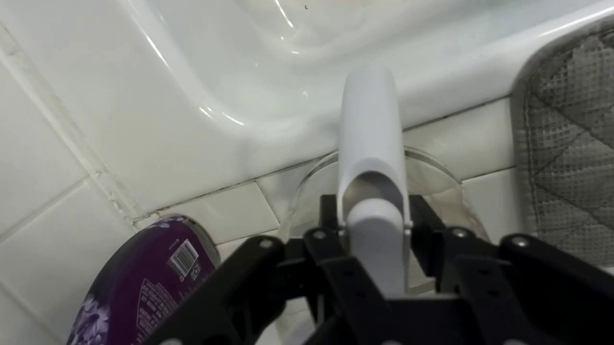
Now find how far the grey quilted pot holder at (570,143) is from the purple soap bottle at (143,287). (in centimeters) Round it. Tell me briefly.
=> Roughly 32 centimetres in a straight line.
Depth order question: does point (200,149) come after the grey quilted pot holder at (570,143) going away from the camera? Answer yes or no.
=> yes
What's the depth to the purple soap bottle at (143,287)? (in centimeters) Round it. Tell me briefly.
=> 26 centimetres or so.
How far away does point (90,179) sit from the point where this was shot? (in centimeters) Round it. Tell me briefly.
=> Close to 32 centimetres.
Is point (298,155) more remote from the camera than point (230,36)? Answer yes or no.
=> no
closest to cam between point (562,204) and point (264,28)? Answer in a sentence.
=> Point (562,204) is the nearer one.
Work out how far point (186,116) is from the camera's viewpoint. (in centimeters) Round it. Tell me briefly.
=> Maybe 29 centimetres.
